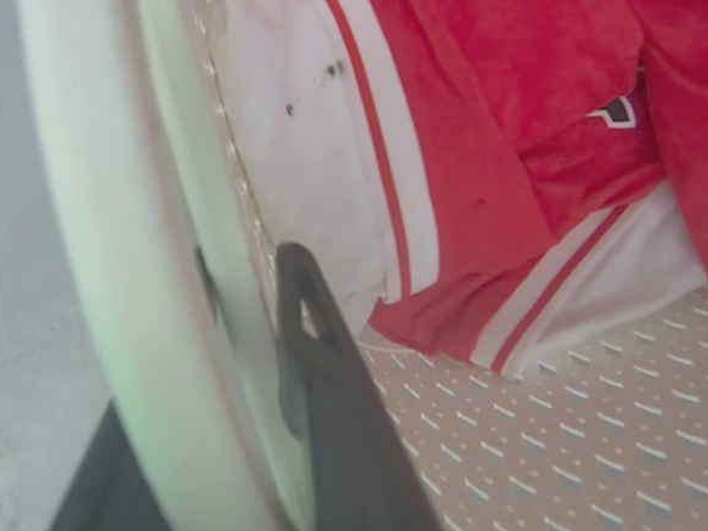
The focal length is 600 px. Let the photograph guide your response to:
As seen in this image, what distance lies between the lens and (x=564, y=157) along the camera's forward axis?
0.209 meters

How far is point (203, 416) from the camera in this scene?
6.0 centimetres

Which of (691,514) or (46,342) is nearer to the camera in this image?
(691,514)

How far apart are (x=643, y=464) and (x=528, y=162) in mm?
95

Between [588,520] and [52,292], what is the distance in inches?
7.34

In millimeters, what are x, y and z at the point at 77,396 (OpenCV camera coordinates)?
(-107, 51, 222)

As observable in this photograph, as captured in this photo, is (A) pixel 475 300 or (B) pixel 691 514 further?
(A) pixel 475 300

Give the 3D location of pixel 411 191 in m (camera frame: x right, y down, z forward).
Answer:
(0.018, -0.025, 0.200)

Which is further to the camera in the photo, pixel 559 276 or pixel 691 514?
pixel 559 276

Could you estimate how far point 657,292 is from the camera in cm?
23.4

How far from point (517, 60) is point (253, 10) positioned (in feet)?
0.283

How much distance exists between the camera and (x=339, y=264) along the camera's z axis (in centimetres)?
21.1

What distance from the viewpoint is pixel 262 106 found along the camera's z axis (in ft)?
0.649

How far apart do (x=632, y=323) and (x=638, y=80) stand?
0.277 feet

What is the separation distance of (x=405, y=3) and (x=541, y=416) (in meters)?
0.139

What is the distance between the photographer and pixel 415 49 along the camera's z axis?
0.192 meters

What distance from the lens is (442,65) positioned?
0.619 feet

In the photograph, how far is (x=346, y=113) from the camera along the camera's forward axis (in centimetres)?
20.3

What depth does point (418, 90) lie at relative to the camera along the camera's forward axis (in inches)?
7.59

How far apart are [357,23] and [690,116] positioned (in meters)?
0.106

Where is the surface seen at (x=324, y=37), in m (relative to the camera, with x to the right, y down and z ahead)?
(-0.010, -0.078, 0.198)
